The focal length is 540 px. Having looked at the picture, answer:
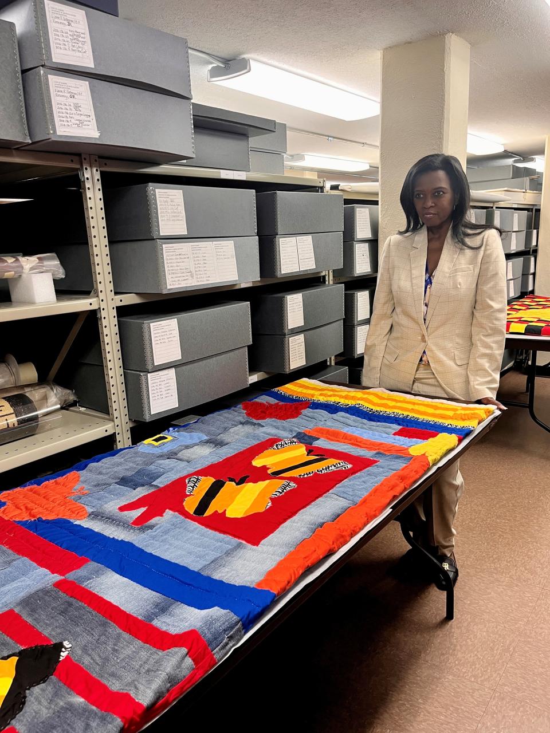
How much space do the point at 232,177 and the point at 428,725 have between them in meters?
1.88

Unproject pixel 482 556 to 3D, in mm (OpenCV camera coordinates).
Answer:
(869, 799, 2281)

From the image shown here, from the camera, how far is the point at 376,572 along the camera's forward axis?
2219 millimetres

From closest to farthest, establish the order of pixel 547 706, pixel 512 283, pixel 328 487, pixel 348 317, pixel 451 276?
pixel 328 487, pixel 547 706, pixel 451 276, pixel 348 317, pixel 512 283

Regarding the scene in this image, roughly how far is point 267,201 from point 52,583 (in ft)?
5.54

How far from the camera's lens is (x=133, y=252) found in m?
1.74

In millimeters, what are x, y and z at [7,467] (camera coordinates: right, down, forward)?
(-723, 272, 1471)

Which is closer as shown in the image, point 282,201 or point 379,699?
point 379,699

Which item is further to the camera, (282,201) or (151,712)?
(282,201)

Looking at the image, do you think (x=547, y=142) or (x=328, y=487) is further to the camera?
(x=547, y=142)

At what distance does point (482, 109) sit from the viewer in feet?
14.5

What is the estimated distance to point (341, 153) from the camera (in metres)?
6.68

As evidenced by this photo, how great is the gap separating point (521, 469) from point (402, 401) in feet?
5.54

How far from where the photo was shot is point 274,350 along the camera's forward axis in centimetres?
238

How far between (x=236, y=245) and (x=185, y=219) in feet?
0.87

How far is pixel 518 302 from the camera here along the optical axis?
4418mm

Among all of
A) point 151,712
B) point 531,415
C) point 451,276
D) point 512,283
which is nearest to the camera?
point 151,712

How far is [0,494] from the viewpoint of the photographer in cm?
130

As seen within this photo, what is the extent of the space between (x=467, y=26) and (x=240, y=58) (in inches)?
45.7

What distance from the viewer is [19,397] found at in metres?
1.67

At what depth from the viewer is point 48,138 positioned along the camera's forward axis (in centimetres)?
131

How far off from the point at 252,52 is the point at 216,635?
2.87 metres

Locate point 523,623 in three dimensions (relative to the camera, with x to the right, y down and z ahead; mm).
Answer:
(856, 886, 1874)
